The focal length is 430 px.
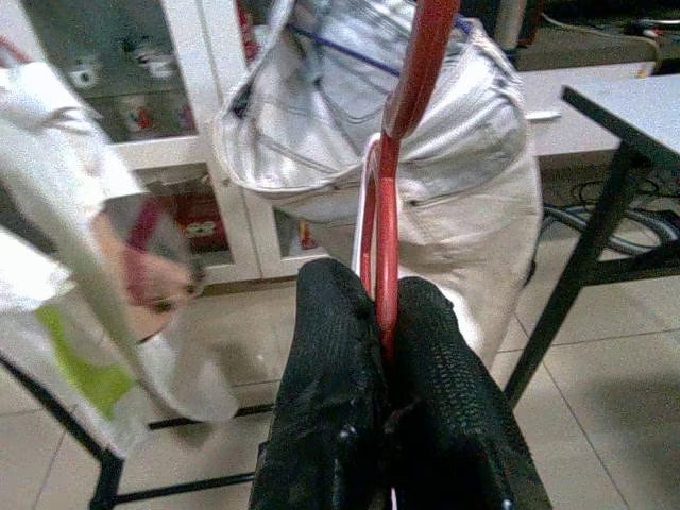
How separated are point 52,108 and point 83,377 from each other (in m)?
0.346

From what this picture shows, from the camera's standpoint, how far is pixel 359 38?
483mm

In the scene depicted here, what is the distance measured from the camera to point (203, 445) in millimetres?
878

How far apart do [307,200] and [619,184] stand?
344 millimetres

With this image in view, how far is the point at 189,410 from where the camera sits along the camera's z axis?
0.654 metres

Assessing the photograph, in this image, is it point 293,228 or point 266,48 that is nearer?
point 266,48

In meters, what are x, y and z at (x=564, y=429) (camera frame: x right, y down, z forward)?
(0.461, 0.370, 0.876)

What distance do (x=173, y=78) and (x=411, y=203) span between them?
693 millimetres

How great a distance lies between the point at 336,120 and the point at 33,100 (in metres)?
0.322

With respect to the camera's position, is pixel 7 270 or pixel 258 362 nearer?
pixel 7 270

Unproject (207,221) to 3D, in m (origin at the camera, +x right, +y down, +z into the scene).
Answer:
(-0.337, -0.072, 1.089)

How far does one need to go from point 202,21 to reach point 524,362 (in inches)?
32.24

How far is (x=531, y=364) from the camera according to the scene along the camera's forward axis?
0.695 metres

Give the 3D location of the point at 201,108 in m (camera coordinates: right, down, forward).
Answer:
(-0.284, -0.289, 0.874)

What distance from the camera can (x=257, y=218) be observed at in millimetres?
1050

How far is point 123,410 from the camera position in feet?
2.032

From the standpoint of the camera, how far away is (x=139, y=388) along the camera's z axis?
639mm

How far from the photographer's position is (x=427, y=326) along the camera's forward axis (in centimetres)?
7.3

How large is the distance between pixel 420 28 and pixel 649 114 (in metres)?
0.458

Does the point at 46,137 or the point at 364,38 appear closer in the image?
the point at 46,137

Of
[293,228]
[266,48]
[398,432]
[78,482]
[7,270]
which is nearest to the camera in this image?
[398,432]

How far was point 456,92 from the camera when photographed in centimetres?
34.1

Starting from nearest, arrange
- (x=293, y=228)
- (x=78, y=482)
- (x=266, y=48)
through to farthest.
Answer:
(x=266, y=48) → (x=78, y=482) → (x=293, y=228)
